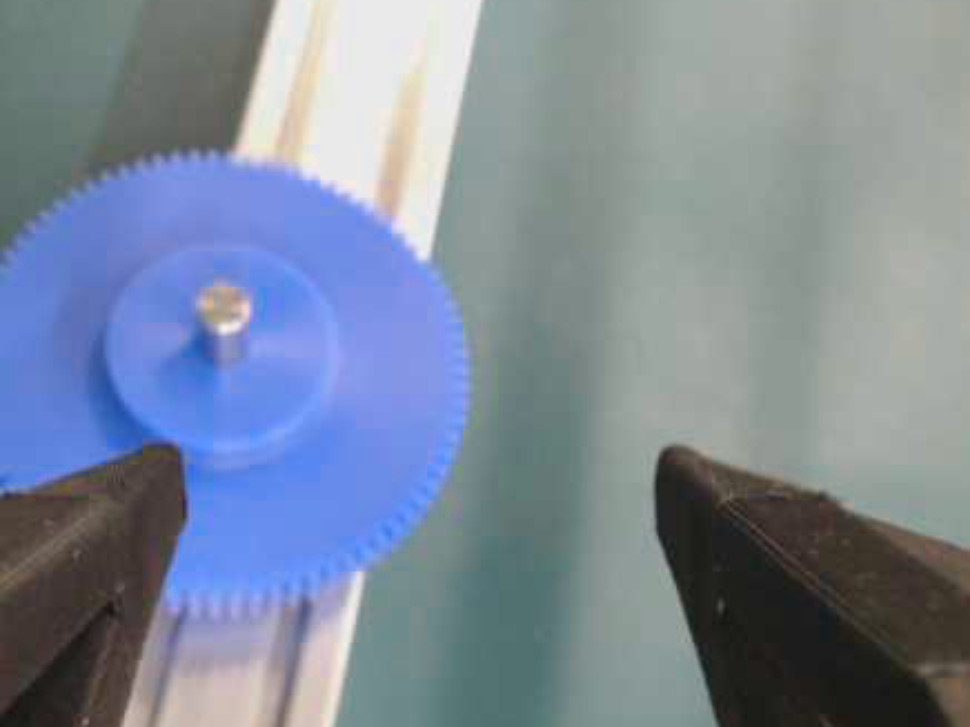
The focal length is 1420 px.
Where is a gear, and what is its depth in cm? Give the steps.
Pixel: (214, 305)
Endpoints: (18, 237), (424, 514)
Apparent size = √((424 − 18)² + (514 − 237)²) = 491 px
Real size ≈ 12.7 cm
Depth = focal length × real size / apparent size = 1420 × 12.7 / 491 = 36.7 cm
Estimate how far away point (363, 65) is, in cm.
43.5
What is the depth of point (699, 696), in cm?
38.2
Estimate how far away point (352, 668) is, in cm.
37.1
